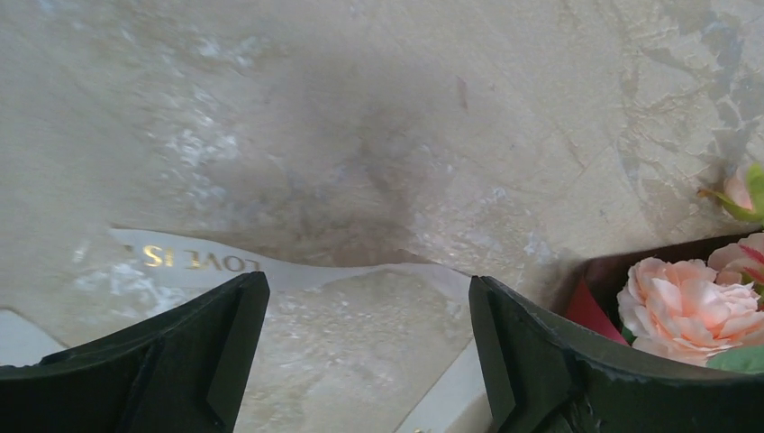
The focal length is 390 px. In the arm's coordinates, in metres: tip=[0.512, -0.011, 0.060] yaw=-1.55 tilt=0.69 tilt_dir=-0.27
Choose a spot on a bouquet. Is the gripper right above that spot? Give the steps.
Bouquet: at (686, 315)
Where the gripper would land: (351, 253)
Offset right in the image: about 0.166 m
Offset up in the image: about -0.031 m
Image right, in the arm's axes = (cos(yaw), sin(yaw)) = (cos(-1.55), sin(-1.55)) = (0.021, -1.000)
Image up, in the arm's axes = (-sin(yaw), cos(yaw)) = (1.000, 0.021)
Move = offset right * image right + offset up * image up = 0.166 * (0.021, -1.000) + (-0.031) * (1.000, 0.021) = (-0.028, -0.167) m
Target = tip + move = (0.512, -0.011) + (-0.028, -0.167) = (0.484, -0.178) m
Length of the move = sqrt((-0.028)^2 + (-0.167)^2) = 0.169 m
Lined up (within 0.02 m)? 0.169 >= 0.02, so no
